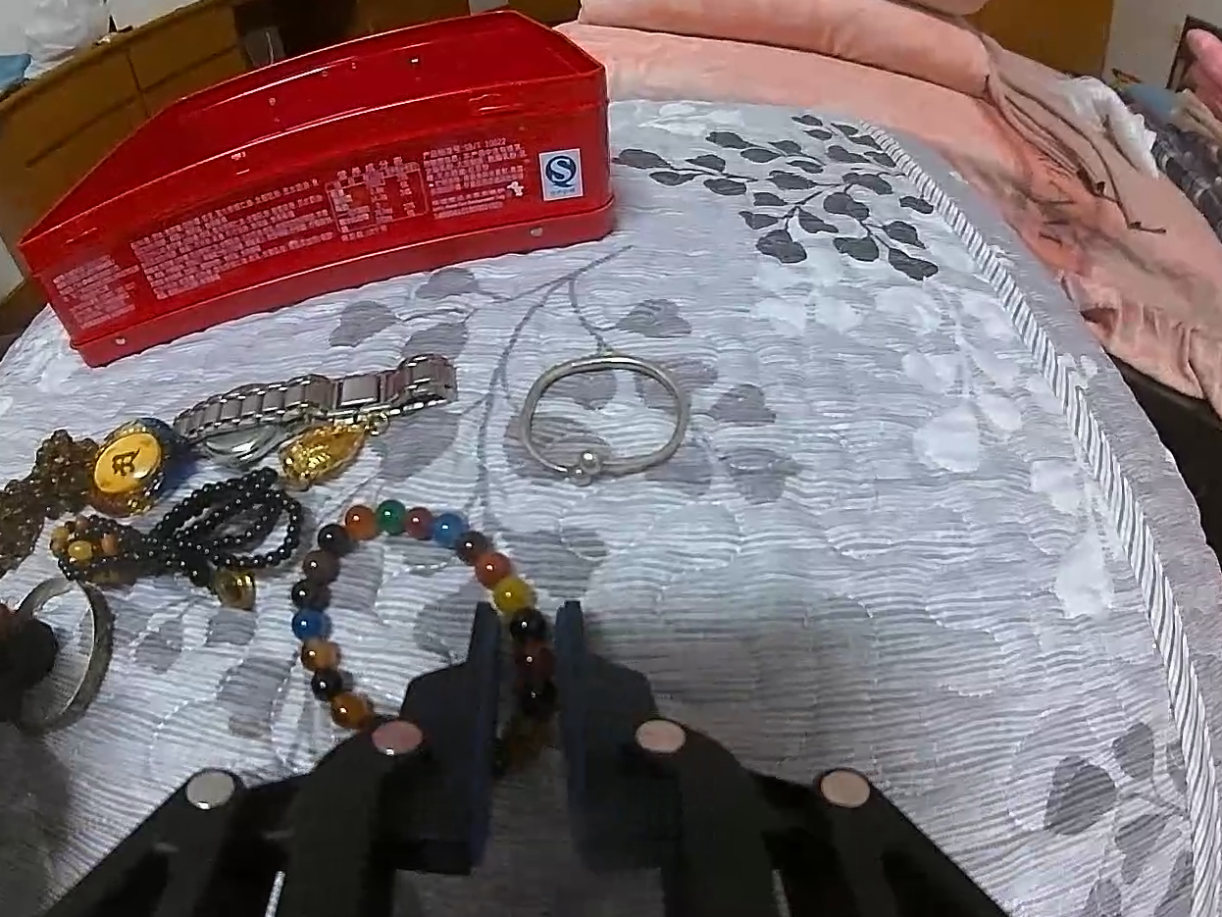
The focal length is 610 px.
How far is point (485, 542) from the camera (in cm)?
13.8
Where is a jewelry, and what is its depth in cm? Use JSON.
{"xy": [592, 466], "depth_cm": 15.2}
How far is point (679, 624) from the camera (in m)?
0.123
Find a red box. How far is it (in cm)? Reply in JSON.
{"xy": [424, 147], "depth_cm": 18.0}
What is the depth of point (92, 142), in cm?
101.1
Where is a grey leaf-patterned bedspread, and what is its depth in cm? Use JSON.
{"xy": [919, 554], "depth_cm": 12.4}
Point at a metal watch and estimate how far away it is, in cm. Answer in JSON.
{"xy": [238, 426], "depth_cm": 16.7}
